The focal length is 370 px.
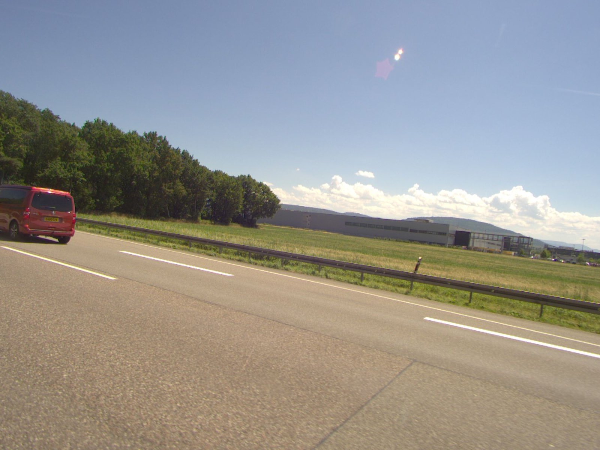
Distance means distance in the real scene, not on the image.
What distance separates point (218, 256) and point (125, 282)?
32.1 feet

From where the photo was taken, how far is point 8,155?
7089 centimetres

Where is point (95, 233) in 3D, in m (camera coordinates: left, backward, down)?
(13.20, -24.02, 0.55)

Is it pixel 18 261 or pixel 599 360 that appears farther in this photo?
pixel 18 261

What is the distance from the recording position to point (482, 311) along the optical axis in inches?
438

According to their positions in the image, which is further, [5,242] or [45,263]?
[5,242]

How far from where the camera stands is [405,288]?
14.9 meters

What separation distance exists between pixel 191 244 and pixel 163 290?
12670 mm

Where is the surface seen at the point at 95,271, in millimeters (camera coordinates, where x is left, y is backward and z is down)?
(5059, -9181, 1110)

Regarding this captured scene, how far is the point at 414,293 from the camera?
43.4ft

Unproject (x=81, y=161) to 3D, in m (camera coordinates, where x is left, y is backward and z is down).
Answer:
(46.10, -78.65, -12.84)

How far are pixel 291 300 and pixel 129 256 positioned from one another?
779 cm

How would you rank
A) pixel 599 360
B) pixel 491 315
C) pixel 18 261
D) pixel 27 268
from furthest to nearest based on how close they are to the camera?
pixel 491 315 > pixel 18 261 > pixel 27 268 > pixel 599 360

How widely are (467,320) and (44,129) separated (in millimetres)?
88169

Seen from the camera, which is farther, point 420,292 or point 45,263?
point 420,292

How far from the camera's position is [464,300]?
12978mm

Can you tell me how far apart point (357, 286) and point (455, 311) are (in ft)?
12.3

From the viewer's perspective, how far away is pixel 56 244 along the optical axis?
1433 centimetres

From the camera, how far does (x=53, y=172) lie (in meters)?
73.4

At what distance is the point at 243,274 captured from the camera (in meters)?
12.5

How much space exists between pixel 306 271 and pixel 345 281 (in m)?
1.87

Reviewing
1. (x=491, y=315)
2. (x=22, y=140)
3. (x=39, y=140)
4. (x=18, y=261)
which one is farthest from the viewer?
(x=39, y=140)

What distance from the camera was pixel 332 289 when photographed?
11.4 m
